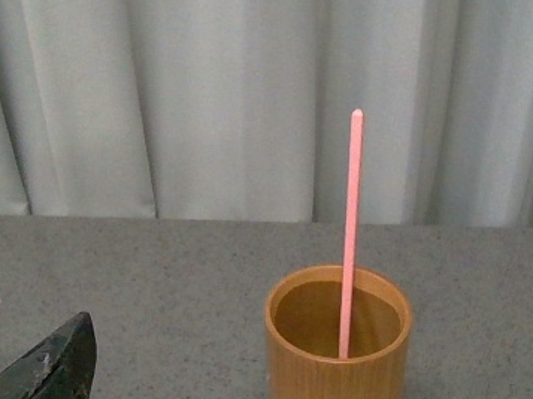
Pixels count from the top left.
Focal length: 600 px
> In a straight line, how far is the salmon-pink chopstick located at (357, 114) from the fingertips in millimetres?
Approximately 270mm
